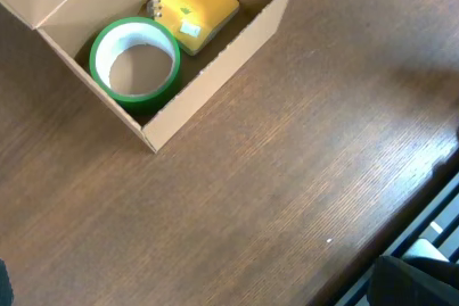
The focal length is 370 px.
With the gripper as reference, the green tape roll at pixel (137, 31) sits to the left.
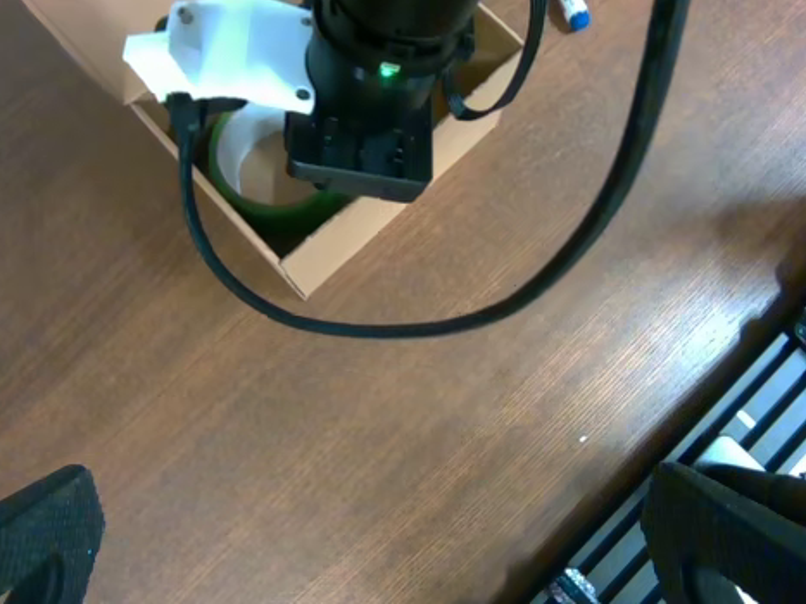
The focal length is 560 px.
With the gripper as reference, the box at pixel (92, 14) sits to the left.
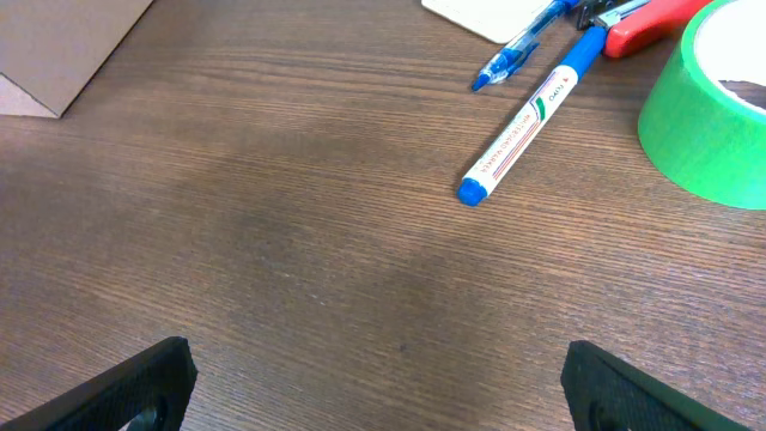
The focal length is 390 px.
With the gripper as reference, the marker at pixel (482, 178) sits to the right.
